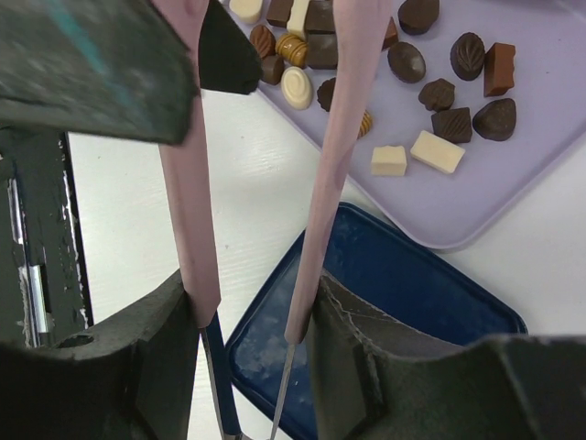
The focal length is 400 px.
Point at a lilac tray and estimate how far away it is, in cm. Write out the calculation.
Pixel: (579, 46)
Opposite edges: (427, 33), (551, 164)
Size in the image = sqrt((551 - 427)^2 + (164 - 33)^2) = 180 px
Physical size: about 14.4 cm
Depth = focal length * physical size / size in the image = 400 * 14.4 / 180 = 32.0 cm
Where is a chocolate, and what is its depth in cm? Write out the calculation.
Pixel: (495, 116)
Opposite edges: (494, 101), (494, 140)
Size in the image = 140 - 101 = 39 px
Physical size: about 3.0 cm
Depth = focal length * physical size / size in the image = 400 * 3.0 / 39 = 30.8 cm
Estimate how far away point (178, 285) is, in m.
0.11
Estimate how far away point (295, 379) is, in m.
0.34
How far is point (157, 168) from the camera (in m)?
0.39
